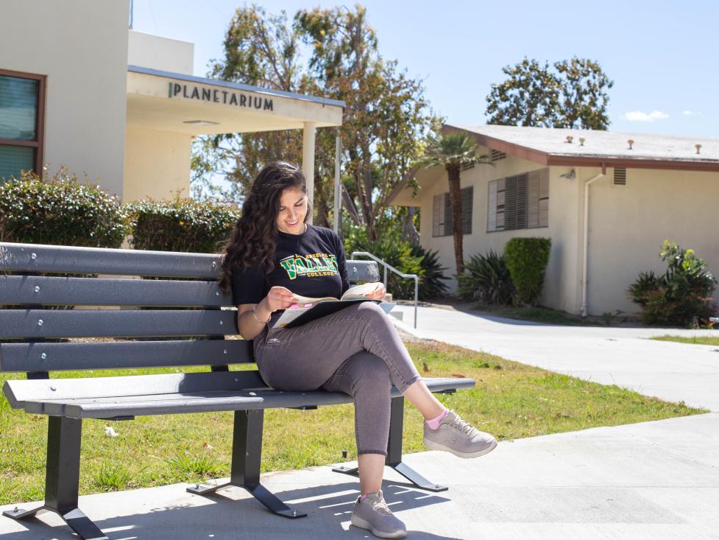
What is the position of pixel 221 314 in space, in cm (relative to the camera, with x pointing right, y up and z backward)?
(-64, -21, -420)

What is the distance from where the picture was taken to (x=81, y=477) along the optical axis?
4111mm

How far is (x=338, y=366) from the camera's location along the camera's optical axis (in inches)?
148

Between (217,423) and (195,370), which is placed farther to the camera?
(195,370)

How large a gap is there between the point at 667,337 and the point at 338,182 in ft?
21.1

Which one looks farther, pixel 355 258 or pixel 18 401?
pixel 355 258

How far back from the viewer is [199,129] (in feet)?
49.8

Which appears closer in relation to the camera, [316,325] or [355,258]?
[316,325]

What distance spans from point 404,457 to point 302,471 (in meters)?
0.62

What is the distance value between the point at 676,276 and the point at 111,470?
1395 centimetres

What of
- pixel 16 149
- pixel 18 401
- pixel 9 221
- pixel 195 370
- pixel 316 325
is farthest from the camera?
pixel 16 149

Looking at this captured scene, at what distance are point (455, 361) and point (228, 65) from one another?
2724 centimetres

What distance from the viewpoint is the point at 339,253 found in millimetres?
4388

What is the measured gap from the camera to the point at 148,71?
11959 mm

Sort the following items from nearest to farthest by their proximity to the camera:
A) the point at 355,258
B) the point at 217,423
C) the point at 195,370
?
1. the point at 217,423
2. the point at 195,370
3. the point at 355,258

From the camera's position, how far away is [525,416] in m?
6.06

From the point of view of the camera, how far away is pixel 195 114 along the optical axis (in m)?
13.9

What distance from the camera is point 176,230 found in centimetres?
1030

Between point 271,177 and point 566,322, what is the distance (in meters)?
13.5

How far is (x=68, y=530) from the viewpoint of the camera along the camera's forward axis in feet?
11.0

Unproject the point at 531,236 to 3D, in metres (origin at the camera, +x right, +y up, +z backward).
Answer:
(3.83, 0.75, -19.96)

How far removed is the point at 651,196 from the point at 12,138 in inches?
498

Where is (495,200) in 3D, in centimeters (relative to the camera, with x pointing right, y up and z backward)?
(331, 168, -2184)
